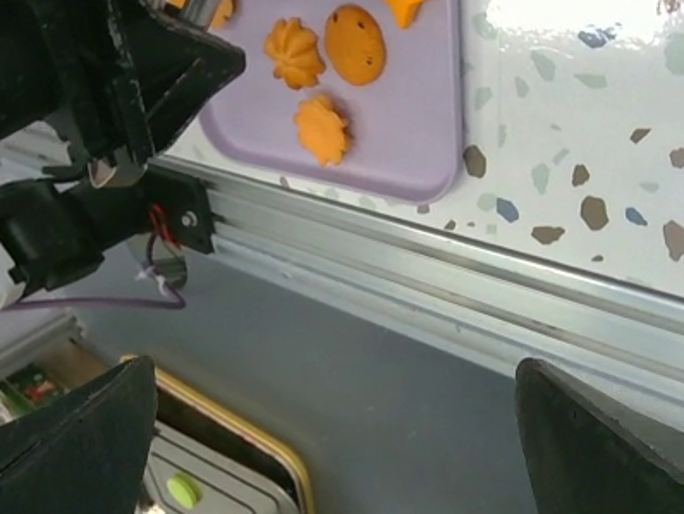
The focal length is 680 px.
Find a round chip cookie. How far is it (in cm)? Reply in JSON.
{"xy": [354, 47], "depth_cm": 37.6}
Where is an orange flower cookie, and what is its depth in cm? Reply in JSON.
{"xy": [320, 126], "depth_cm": 41.6}
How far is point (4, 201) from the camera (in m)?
0.522
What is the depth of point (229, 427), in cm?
70.8
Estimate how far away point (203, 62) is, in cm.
31.8
